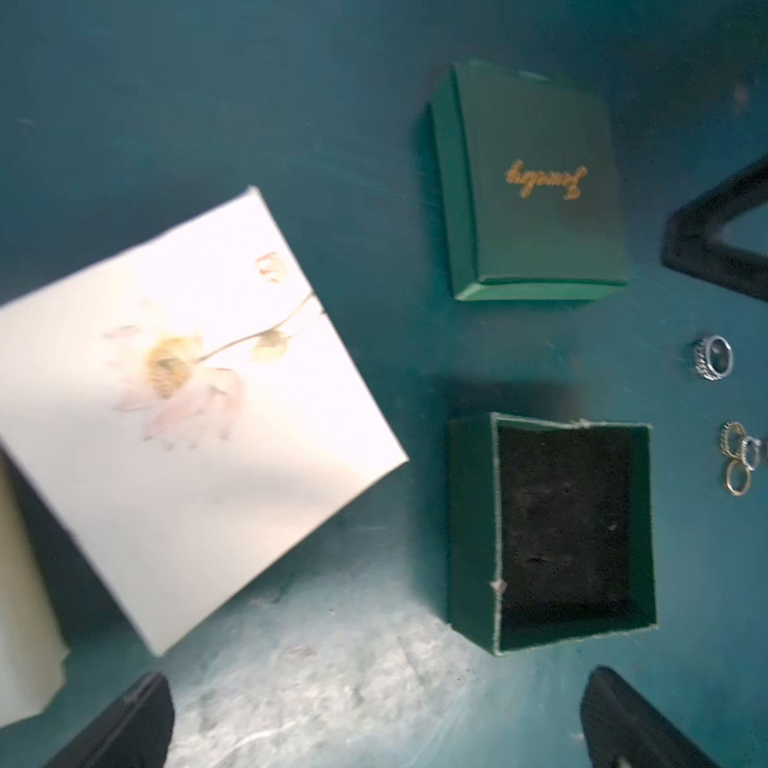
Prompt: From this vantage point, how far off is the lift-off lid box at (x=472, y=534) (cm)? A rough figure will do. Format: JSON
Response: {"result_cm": 17}

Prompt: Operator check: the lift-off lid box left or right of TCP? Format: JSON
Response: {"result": "right"}

